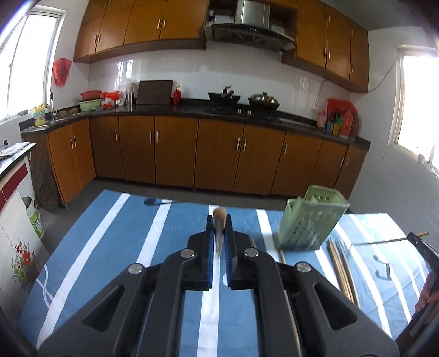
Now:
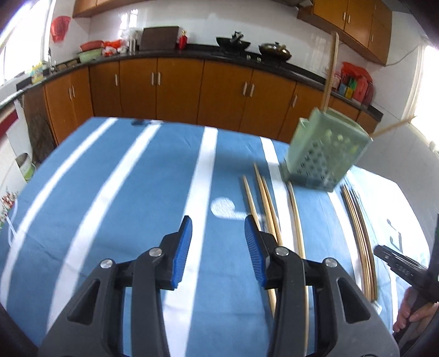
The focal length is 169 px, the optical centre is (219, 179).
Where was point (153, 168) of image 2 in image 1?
[173, 249]
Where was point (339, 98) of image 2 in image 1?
[327, 138]
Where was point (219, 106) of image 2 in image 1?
[215, 162]
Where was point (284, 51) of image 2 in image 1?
[272, 101]
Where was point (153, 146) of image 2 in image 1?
[169, 228]
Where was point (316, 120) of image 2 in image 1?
[299, 207]
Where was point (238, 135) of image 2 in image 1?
[237, 210]
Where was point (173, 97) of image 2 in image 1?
[171, 154]
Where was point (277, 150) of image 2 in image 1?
[270, 220]
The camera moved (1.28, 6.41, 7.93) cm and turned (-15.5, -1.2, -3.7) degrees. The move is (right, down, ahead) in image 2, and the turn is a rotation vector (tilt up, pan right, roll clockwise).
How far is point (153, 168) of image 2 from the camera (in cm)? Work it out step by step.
In image 1: (173, 249)
Lens distortion: too large to triangulate
Depth by eye ≈ 25.0 cm
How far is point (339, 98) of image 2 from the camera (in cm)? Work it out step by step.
In image 1: (327, 138)
Lens distortion: too large to triangulate
Depth by eye ≈ 108.4 cm
